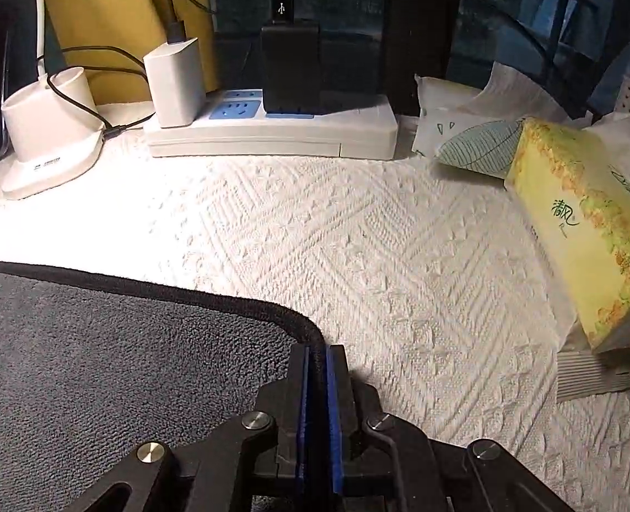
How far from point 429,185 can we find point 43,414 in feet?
0.818

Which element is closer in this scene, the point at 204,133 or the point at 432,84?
the point at 204,133

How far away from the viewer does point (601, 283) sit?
0.326 ft

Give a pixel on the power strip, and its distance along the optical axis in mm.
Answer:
[270,126], 219 mm

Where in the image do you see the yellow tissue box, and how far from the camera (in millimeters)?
(597, 230), 102 millimeters

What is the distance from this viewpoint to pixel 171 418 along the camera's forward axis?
0.337 feet

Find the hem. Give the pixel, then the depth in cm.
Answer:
(155, 291), 14.0 cm

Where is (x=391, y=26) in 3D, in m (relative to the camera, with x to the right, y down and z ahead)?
(0.080, -0.243, 0.294)

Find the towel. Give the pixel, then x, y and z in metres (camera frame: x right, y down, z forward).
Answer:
(73, 373), at (-0.101, 0.048, 0.109)

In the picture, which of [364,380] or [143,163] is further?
[143,163]

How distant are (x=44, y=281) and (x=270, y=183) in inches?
5.82

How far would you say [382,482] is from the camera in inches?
2.37

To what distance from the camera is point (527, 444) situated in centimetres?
10.3

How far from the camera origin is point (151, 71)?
7.24 inches

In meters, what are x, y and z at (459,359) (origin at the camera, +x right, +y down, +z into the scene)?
(0.062, 0.044, 0.132)

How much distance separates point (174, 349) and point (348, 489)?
89mm

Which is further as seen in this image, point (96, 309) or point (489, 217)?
point (489, 217)

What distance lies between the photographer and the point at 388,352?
0.437 ft

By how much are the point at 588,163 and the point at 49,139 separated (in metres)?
0.378

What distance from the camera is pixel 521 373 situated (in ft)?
0.408

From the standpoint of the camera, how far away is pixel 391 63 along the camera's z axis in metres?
0.309
